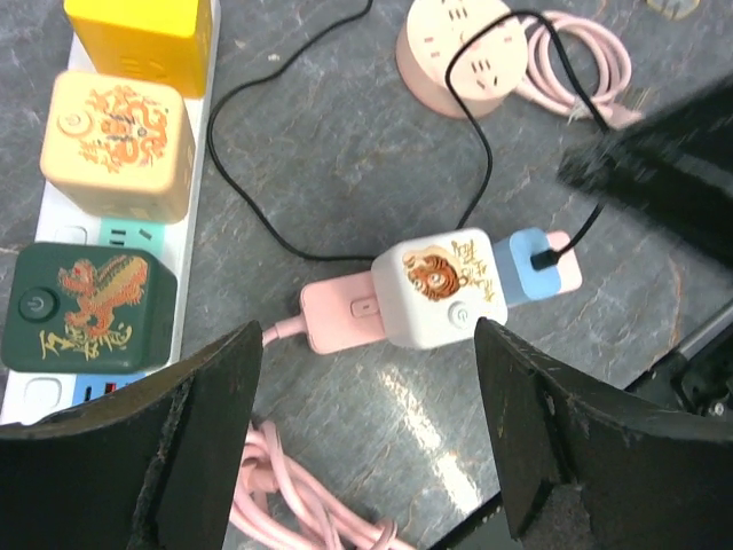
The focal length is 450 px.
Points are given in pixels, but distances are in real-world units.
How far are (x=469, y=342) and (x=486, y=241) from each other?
0.353 ft

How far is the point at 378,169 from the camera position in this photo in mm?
333

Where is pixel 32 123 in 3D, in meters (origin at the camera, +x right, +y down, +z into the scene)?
(-0.216, -0.097, 0.282)

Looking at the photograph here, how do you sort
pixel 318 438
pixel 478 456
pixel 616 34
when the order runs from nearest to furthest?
pixel 318 438
pixel 478 456
pixel 616 34

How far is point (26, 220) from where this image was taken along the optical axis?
0.27 m

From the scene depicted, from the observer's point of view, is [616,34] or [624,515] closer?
[624,515]

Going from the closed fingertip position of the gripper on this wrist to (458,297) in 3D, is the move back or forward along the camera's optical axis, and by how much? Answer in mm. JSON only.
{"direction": "forward", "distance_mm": 84}

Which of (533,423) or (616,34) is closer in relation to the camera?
(533,423)

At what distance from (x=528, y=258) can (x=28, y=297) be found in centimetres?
25.2

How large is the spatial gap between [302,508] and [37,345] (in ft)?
0.50

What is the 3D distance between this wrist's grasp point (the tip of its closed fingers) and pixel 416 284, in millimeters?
86

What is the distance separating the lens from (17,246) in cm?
26.8

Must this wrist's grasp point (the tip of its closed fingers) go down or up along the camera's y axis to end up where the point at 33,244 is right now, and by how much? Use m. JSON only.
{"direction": "up", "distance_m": 0.032}

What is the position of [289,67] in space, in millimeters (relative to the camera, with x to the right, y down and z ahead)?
(-62, -155, 331)

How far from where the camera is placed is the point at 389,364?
0.31 metres

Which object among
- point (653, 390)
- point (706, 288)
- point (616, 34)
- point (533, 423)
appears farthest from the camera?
point (616, 34)

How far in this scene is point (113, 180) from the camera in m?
0.20

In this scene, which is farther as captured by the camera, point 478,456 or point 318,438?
point 478,456

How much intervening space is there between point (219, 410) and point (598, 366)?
32.2cm

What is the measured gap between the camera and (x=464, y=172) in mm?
350

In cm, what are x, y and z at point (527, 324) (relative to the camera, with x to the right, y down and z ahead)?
(11.7, 3.6, 33.9)

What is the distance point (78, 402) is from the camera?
0.770 feet

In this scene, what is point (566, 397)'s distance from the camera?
0.273ft

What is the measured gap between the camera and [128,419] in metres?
0.07

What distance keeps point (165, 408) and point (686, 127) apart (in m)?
0.16

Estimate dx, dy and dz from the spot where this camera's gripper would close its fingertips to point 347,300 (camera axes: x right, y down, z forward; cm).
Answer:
(-1.4, -0.3, 13.2)

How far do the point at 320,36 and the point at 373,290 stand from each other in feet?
0.67
